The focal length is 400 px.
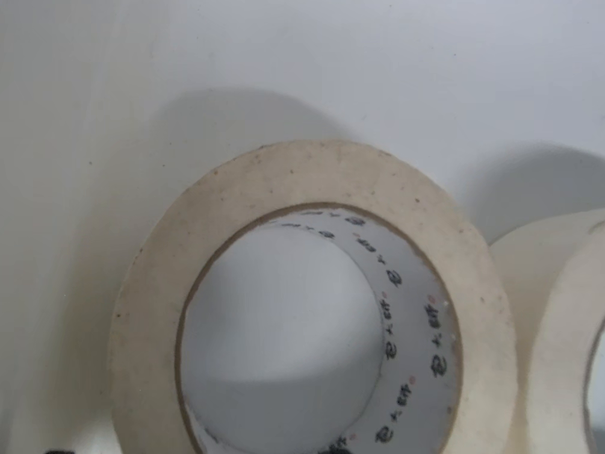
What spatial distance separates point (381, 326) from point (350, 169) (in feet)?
0.21

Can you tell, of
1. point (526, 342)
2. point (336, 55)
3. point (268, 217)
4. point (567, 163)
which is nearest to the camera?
point (268, 217)

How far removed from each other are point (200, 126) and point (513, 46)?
131 millimetres

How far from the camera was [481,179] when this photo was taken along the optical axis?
0.592 feet

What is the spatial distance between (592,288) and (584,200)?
0.06m

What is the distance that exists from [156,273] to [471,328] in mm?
91

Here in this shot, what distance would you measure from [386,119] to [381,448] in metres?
0.11

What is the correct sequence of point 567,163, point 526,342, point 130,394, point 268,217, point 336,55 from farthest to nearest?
point 567,163 → point 336,55 → point 526,342 → point 268,217 → point 130,394

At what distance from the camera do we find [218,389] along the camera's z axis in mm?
136

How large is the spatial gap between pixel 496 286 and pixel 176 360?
94 mm

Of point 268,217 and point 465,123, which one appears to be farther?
point 465,123

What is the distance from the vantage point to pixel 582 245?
0.15 metres

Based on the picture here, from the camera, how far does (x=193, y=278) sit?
0.10 metres

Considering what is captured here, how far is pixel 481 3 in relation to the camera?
7.46 inches

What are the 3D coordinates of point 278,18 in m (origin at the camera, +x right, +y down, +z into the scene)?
(-0.011, -0.074, 0.159)

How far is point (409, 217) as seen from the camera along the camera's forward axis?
5.03 inches

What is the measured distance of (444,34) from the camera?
182 millimetres

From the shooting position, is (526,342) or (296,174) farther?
(526,342)

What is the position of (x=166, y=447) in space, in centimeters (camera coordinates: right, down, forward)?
(-3.4, 5.2, 9.5)

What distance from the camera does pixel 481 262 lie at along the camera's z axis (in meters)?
0.13

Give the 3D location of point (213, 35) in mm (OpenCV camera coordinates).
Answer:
(-34, -66, 149)

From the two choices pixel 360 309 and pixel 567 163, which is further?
pixel 567 163

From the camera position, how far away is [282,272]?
0.15m
